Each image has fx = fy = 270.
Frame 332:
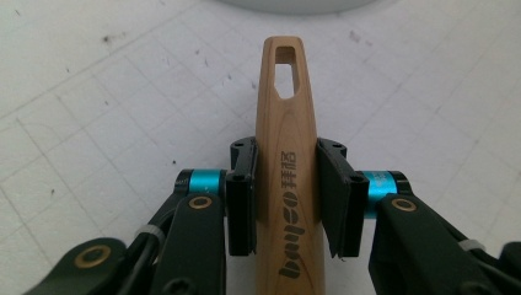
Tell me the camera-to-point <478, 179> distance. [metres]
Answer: 0.130 metres.
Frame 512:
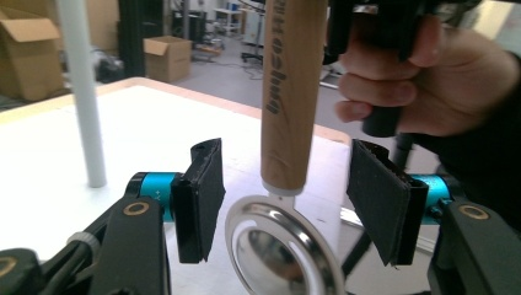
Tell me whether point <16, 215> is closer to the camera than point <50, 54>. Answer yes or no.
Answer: Yes.
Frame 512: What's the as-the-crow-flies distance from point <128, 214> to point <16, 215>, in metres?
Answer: 0.279 metres.
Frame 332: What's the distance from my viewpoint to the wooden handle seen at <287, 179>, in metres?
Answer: 0.079 metres.
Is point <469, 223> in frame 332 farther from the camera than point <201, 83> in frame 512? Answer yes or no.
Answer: No.
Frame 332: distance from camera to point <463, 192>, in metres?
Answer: 0.127 metres.
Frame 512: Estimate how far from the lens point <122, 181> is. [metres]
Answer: 0.317 metres.
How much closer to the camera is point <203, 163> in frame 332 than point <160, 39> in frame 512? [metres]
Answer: 2.396 metres.
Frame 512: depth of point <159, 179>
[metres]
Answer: 0.082 metres.
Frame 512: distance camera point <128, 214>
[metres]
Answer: 0.063 metres.
